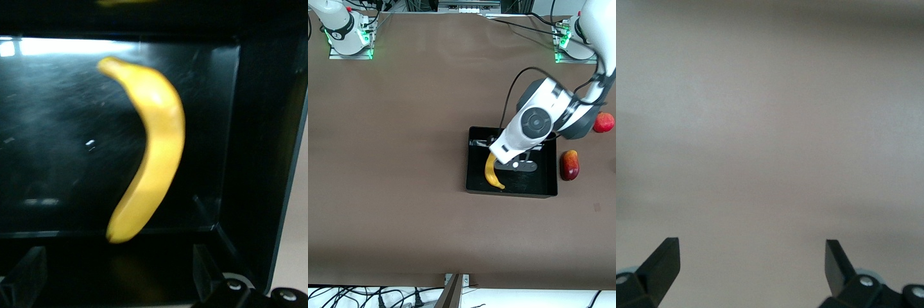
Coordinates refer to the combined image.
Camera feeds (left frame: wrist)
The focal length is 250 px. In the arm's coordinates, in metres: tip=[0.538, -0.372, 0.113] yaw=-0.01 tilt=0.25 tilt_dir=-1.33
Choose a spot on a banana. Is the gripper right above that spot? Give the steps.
Banana: at (154, 148)
Where the gripper would land: (120, 178)
Offset right in the picture ≈ 0.034 m
Offset up in the picture ≈ 0.045 m
Picture right, in the arm's axes = (cos(yaw), sin(yaw)) = (cos(-0.01), sin(-0.01)) = (1.000, -0.010)
Picture up, in the arm's axes = (-sin(yaw), cos(yaw)) = (0.010, 1.000)
Move = offset right × picture right + offset up × picture up = 0.034 × (1.000, -0.010) + 0.045 × (0.010, 1.000) = (0.034, 0.045) m
New position = tip + move = (0.538, -0.372) + (0.034, 0.045) = (0.572, -0.327) m
Distance to move = √(0.034² + 0.045²) = 0.056 m
Lined up (within 0.02 m)? 0.056 ≥ 0.02, so no
